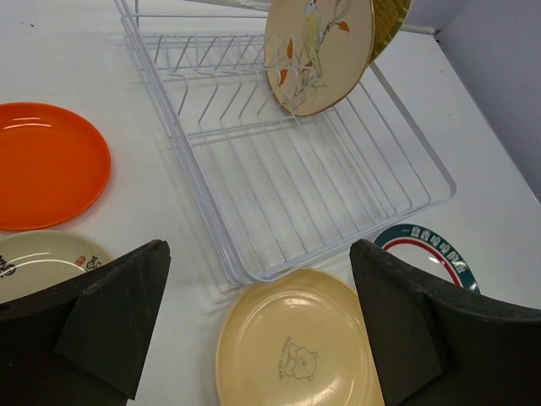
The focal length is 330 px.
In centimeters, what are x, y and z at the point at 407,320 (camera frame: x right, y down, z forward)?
(3.7, 3.1, 9.1)

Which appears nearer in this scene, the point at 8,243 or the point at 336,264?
the point at 8,243

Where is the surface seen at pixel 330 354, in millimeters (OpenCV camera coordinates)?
(65, 168, 378)

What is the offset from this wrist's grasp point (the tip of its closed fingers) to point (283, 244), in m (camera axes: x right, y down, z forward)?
(0.019, 0.030, 0.268)

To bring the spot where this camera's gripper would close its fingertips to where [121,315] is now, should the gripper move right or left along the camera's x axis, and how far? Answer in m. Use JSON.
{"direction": "left", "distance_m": 0.042}

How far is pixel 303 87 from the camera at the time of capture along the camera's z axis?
47.4cm

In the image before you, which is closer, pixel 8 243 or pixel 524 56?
pixel 8 243

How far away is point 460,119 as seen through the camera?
698mm

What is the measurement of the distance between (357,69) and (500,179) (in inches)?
17.91

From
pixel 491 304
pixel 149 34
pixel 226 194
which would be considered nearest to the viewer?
pixel 491 304

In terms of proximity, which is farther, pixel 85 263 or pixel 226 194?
pixel 226 194

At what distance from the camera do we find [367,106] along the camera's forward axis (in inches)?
23.59

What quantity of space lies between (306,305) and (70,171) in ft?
1.00

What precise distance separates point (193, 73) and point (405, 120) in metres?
0.39

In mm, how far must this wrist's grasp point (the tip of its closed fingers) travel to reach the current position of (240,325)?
229

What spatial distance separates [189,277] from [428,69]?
2.289 ft

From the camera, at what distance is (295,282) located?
389 mm

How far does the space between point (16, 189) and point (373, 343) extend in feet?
1.21

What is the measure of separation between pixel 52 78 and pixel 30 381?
0.44 meters

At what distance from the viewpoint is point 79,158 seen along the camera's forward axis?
0.37 metres

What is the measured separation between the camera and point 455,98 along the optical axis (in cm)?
72.7

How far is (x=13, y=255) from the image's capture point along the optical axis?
30.0 centimetres

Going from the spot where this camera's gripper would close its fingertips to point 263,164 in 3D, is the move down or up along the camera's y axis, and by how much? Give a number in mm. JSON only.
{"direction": "up", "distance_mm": 76}

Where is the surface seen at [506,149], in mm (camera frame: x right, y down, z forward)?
(549, -137, 768)

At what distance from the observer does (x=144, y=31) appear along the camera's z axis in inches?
19.02

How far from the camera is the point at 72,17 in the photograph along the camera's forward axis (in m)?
0.45

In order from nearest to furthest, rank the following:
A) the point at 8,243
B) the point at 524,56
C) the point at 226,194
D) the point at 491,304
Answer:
the point at 491,304, the point at 8,243, the point at 226,194, the point at 524,56
